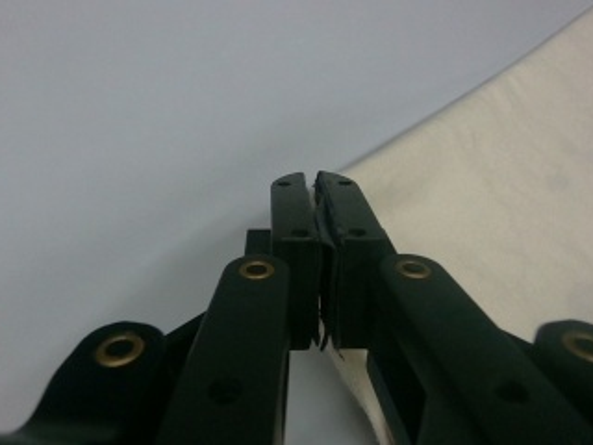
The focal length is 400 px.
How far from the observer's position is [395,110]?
180 millimetres

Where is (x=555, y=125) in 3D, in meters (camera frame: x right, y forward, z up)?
(0.119, 0.188, 0.045)

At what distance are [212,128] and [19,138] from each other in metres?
0.07

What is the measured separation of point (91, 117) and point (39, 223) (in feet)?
0.16

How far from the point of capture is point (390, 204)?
0.16m

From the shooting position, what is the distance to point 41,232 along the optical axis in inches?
5.43

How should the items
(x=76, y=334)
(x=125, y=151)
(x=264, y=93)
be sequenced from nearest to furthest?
1. (x=76, y=334)
2. (x=125, y=151)
3. (x=264, y=93)

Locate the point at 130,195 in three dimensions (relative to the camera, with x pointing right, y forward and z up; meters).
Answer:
(-0.062, 0.148, 0.010)

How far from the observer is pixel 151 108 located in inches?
6.50

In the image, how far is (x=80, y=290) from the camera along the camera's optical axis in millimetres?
132

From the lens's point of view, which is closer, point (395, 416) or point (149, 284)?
point (395, 416)

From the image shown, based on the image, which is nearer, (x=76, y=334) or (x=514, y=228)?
(x=76, y=334)

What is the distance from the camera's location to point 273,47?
0.613 ft

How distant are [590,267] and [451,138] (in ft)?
0.24

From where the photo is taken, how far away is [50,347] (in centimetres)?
12.4

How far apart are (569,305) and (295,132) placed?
0.12 meters

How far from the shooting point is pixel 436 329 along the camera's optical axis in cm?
6.1

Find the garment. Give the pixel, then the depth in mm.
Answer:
(540,186), 173 mm
